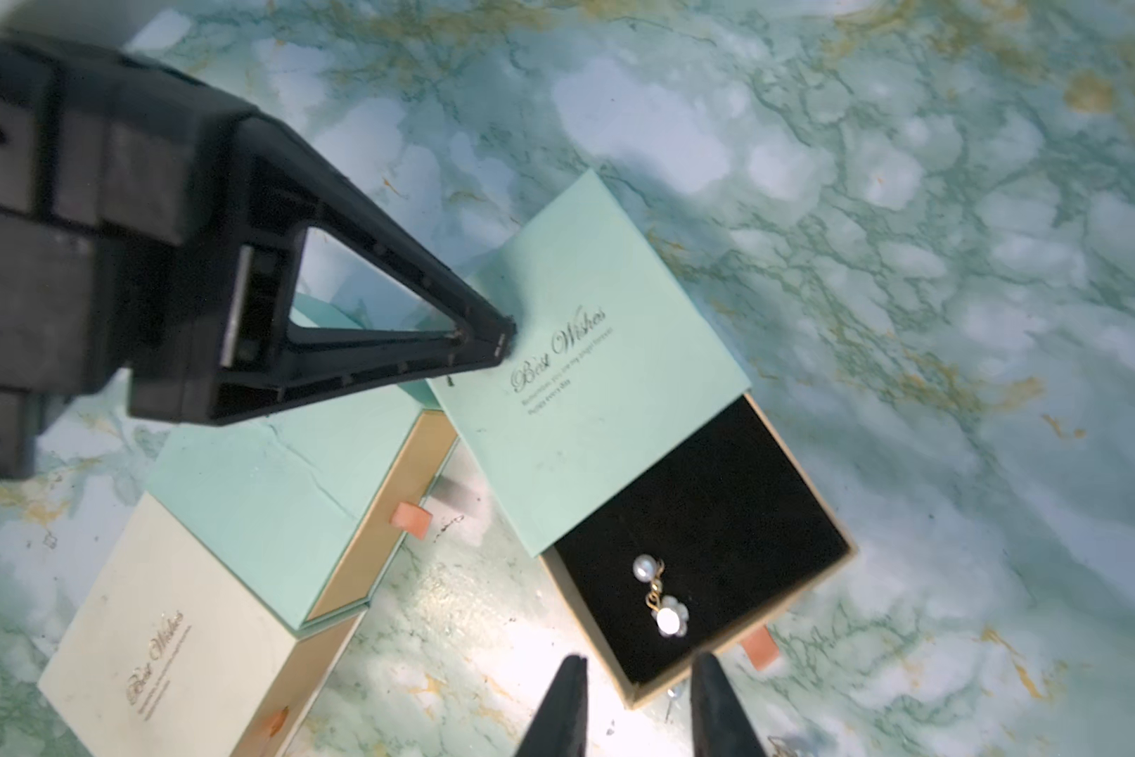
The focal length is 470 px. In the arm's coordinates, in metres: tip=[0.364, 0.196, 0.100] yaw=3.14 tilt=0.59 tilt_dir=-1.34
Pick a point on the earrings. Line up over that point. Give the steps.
Earrings: pixel (662, 599)
Going straight down, the gripper lands at: (656, 599)
Error right in the image ≈ 0.002 m
Error up in the image ≈ 0.000 m
Image right, in the arm's axes = (cos(yaw), sin(yaw)) = (cos(3.14), sin(3.14)) = (-1.000, 0.002)
Image up, in the arm's axes = (-sin(yaw), cos(yaw)) = (-0.002, -1.000)
Move = error right * image right + error up * image up = 0.002 * (-1.000, 0.002) + 0.000 * (-0.002, -1.000) = (-0.002, 0.000) m
Goal = tip + move = (0.364, 0.196) + (-0.002, 0.000) = (0.362, 0.196) m
Distance to move = sqrt((-0.002)^2 + 0.000^2) = 0.002 m
Lined up before moving (within 0.02 m)? 0.002 < 0.02, so yes
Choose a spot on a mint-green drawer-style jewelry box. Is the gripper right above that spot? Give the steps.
Mint-green drawer-style jewelry box: pixel (596, 352)
Going straight down, the gripper lands at: (656, 599)
Error right in the image ≈ -0.019 m
Error up in the image ≈ 0.077 m
Image right, in the arm's axes = (cos(yaw), sin(yaw)) = (cos(3.14), sin(3.14)) = (-1.000, 0.002)
Image up, in the arm's axes = (-sin(yaw), cos(yaw)) = (-0.002, -1.000)
Move = error right * image right + error up * image up = -0.019 * (-1.000, 0.002) + 0.077 * (-0.002, -1.000) = (0.019, -0.077) m
Goal = tip + move = (0.364, 0.196) + (0.019, -0.077) = (0.383, 0.119) m
Distance to move = sqrt(0.019^2 + (-0.077)^2) = 0.079 m
Lined up (within 0.02 m)? 0.079 >= 0.02, so no
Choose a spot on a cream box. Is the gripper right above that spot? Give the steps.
Cream box: pixel (166, 659)
Going straight down, the gripper lands at: (656, 599)
Error right in the image ≈ -0.191 m
Error up in the image ≈ -0.029 m
Image right, in the arm's axes = (cos(yaw), sin(yaw)) = (cos(3.14), sin(3.14)) = (-1.000, 0.002)
Image up, in the arm's axes = (-sin(yaw), cos(yaw)) = (-0.002, -1.000)
Move = error right * image right + error up * image up = -0.191 * (-1.000, 0.002) + (-0.029) * (-0.002, -1.000) = (0.191, 0.029) m
Goal = tip + move = (0.364, 0.196) + (0.191, 0.029) = (0.555, 0.225) m
Distance to move = sqrt(0.191^2 + 0.029^2) = 0.193 m
Lined up (within 0.02 m)? 0.193 >= 0.02, so no
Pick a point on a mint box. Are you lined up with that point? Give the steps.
Mint box: pixel (276, 505)
Going straight down, the gripper lands at: (656, 599)
Error right in the image ≈ -0.144 m
Error up in the image ≈ 0.026 m
Image right, in the arm's axes = (cos(yaw), sin(yaw)) = (cos(3.14), sin(3.14)) = (-1.000, 0.002)
Image up, in the arm's axes = (-sin(yaw), cos(yaw)) = (-0.002, -1.000)
Move = error right * image right + error up * image up = -0.144 * (-1.000, 0.002) + 0.026 * (-0.002, -1.000) = (0.144, -0.026) m
Goal = tip + move = (0.364, 0.196) + (0.144, -0.026) = (0.508, 0.170) m
Distance to move = sqrt(0.144^2 + (-0.026)^2) = 0.146 m
Lined up (within 0.02 m)? 0.146 >= 0.02, so no
